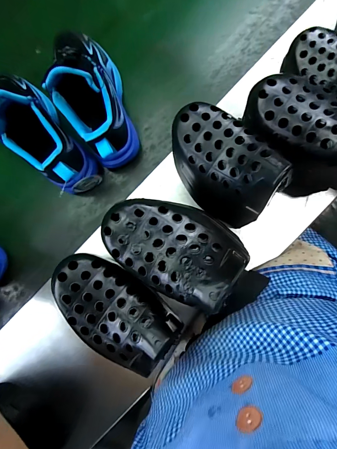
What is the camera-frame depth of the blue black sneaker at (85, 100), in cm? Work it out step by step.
Opposite edges: (54, 38), (137, 156)
Physical size across the view ≈ 21.3 cm
Size in the image = √((137 - 54)² + (156 - 38)²) = 144 px
Focal length ≈ 260 px
Distance = focal length · physical size / size in the image = 260 · 21.3 / 144 = 38.5 cm
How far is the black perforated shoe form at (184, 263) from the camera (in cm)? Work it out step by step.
Opposite edges: (107, 211), (233, 287)
Physical size across the view ≈ 13.9 cm
Size in the image = √((233 - 107)² + (287 - 211)²) = 147 px
Distance = focal length · physical size / size in the image = 260 · 13.9 / 147 = 24.6 cm
